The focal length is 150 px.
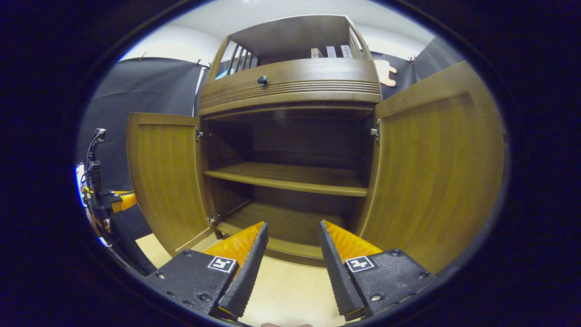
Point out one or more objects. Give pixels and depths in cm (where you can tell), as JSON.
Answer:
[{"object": "cabinet", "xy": [290, 86], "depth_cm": 25.9}, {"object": "top shelf", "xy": [297, 46]}]

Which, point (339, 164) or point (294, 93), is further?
point (339, 164)

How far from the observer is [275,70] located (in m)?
0.263

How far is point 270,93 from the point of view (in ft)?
0.901

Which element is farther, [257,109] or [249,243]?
[257,109]

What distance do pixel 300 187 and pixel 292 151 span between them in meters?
0.289

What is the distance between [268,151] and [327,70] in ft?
1.379

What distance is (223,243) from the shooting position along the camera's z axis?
0.085 metres

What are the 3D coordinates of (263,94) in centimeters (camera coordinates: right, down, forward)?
(-6.3, -18.2, 28.0)

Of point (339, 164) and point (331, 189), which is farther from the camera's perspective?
point (339, 164)

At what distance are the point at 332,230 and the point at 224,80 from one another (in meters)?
0.450

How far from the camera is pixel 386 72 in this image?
487 millimetres

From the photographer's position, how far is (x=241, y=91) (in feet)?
0.967

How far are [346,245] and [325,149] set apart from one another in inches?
18.36

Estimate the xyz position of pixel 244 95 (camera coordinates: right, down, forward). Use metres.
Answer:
(-0.112, -0.194, 0.294)

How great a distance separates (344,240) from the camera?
9.2 centimetres

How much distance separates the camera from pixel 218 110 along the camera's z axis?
32.0 centimetres

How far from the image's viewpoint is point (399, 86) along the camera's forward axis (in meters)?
0.472
